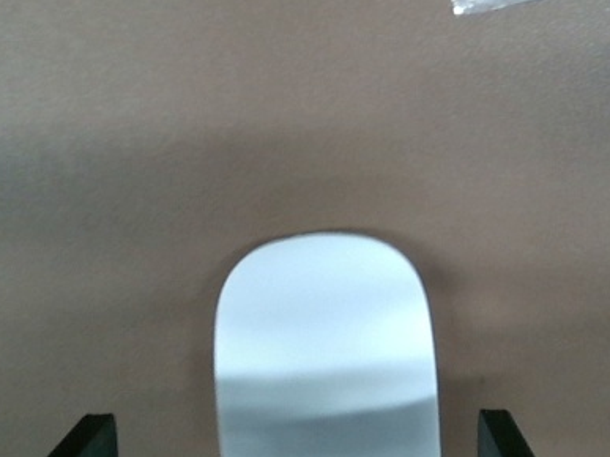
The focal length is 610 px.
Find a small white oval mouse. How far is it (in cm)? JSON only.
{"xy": [325, 352], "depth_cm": 16.4}
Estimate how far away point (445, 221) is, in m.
0.170
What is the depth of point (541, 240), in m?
0.170
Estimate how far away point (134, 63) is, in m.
0.165
